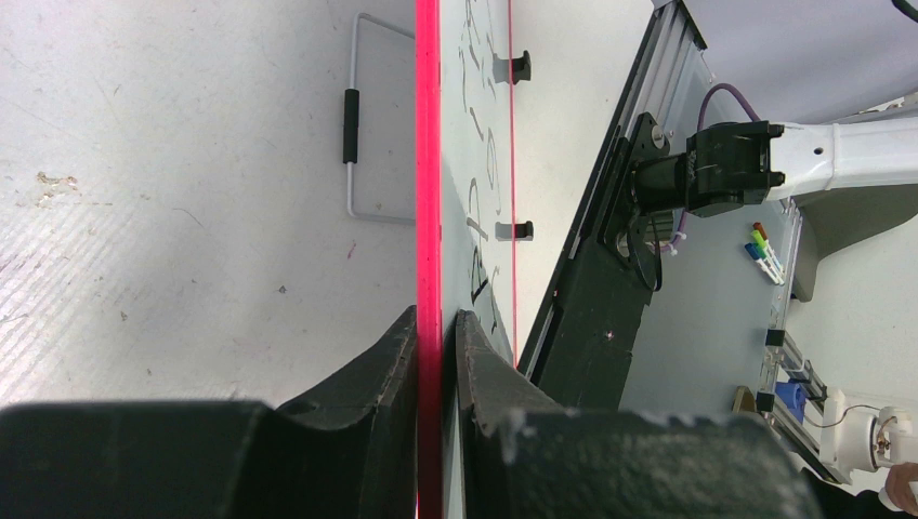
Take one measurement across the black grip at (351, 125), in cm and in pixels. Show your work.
Actual size ≈ 5.3 cm
Edge pixels: (351, 89), (351, 161)
Apparent size = 161 − 89 = 72 px
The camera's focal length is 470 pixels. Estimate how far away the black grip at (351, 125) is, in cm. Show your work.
Depth = focal length × actual size / apparent size = 470 × 5.3 / 72 = 34.6 cm
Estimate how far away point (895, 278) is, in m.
1.967
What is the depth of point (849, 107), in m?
0.694
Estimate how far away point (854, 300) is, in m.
2.024
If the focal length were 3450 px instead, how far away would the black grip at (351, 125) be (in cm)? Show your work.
Depth = focal length × actual size / apparent size = 3450 × 5.3 / 72 = 254.0 cm
